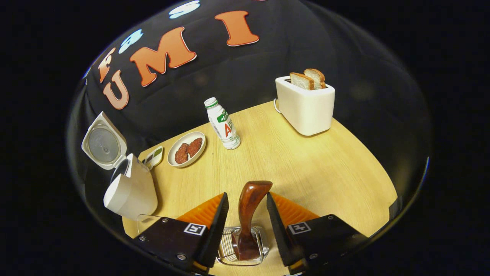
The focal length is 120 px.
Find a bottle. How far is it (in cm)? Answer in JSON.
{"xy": [223, 123], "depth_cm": 34.5}
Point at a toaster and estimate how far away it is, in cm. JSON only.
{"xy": [306, 105], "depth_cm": 27.2}
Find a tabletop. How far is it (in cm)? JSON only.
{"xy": [306, 165], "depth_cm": 28.2}
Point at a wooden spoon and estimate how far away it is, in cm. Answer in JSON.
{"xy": [248, 214], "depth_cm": 11.9}
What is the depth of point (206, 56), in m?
0.449
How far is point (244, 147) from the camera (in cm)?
40.5
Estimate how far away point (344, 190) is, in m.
0.190
